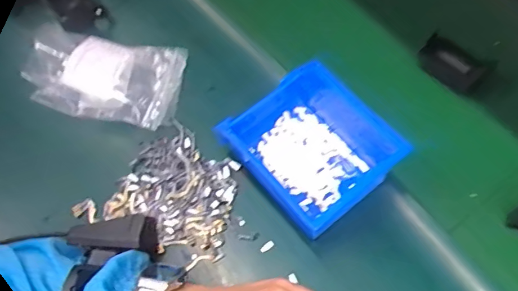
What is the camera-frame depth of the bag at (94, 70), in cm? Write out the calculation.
Opposite edges: (25, 63), (179, 93)
Actual size parallel to the image plane ≈ 16.6 cm
Size in pixels = √((179 - 25)² + (93 - 63)²) = 157 px
Focal length ≈ 450 px
Depth = focal length · actual size / size in pixels = 450 · 16.6 / 157 = 47.6 cm
